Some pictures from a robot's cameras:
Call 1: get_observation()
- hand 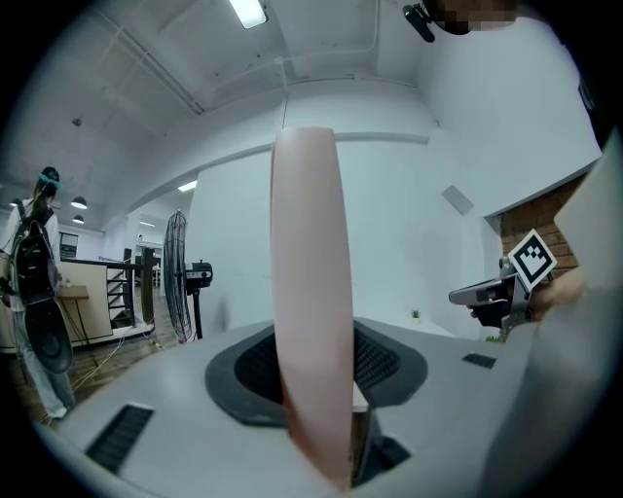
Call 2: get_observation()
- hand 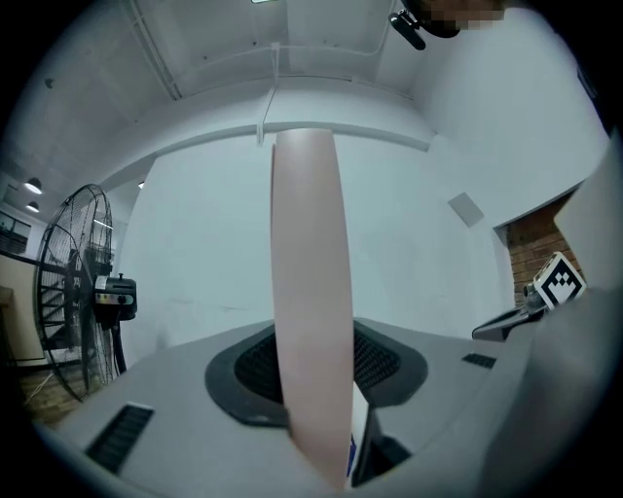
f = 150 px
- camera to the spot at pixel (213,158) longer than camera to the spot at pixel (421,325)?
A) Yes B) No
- A)
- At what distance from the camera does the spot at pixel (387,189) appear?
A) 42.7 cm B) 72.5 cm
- B)
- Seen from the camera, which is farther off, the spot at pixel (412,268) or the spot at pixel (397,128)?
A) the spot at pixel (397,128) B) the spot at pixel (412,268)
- A)
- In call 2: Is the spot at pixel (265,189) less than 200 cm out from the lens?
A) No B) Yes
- B)
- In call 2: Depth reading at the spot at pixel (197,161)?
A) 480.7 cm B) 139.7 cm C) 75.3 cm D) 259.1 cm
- C)
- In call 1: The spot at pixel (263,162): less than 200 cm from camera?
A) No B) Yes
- B)
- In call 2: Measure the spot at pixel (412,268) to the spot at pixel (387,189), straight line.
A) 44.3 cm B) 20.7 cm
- A)
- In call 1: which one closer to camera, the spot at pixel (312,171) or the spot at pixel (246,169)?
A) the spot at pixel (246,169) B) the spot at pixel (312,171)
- B)
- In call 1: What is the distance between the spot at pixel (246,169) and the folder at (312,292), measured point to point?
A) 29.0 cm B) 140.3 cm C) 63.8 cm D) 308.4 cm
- B)
